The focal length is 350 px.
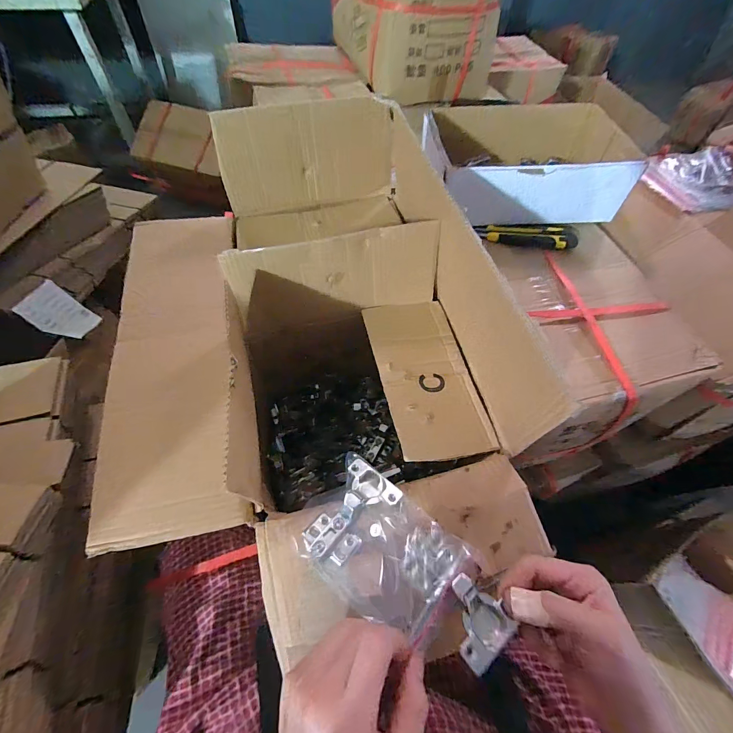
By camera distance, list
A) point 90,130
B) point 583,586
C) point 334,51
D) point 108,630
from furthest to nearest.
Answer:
1. point 90,130
2. point 334,51
3. point 108,630
4. point 583,586

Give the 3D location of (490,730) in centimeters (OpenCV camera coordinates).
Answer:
(10.9, 32.1, 31.0)

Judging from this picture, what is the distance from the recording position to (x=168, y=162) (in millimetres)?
1737

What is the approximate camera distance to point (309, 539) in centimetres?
32.3

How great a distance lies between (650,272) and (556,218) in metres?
0.212

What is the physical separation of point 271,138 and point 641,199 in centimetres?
62.9

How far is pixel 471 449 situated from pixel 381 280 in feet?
0.787

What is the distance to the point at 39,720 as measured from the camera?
337 mm

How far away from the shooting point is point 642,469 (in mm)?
725

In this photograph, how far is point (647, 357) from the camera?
48.4cm

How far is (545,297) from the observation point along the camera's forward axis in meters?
0.537

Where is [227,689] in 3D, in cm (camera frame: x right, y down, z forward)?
(-14.3, 33.4, 36.5)

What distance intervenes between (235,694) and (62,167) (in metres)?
1.049

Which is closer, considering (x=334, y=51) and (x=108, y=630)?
(x=108, y=630)

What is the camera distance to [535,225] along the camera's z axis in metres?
0.588

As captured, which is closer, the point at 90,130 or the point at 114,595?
the point at 114,595

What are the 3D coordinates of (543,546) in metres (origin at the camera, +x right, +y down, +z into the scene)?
(0.172, 0.176, 0.344)

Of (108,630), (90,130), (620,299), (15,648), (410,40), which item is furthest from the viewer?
(90,130)

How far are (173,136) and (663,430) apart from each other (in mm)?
2220

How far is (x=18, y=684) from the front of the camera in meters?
0.327

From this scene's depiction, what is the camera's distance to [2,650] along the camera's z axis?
32.3 cm

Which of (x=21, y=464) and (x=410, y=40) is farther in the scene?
(x=410, y=40)

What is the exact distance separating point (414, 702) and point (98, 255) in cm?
102.9
